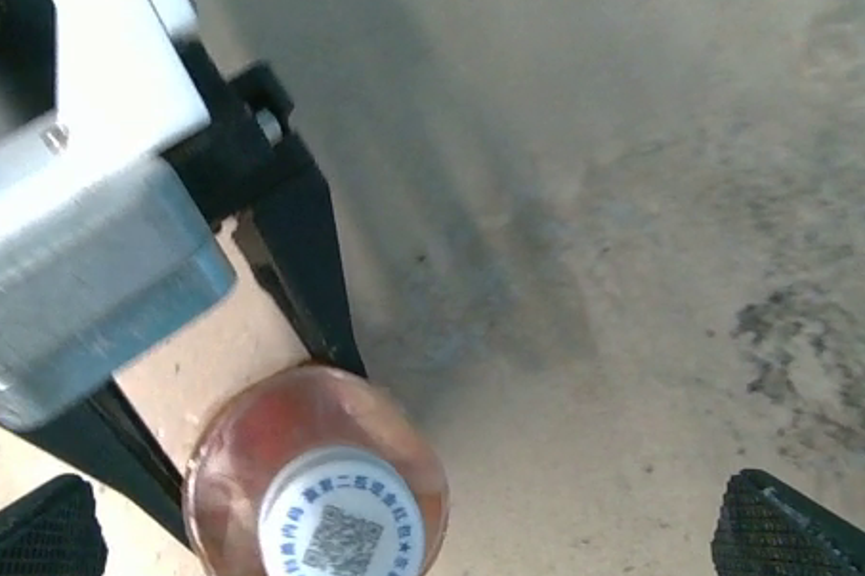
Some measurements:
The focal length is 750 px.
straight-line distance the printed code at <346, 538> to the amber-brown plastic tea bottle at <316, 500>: 0.4 inches
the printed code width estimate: 0.5 inches
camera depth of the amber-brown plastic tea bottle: 5.3 inches
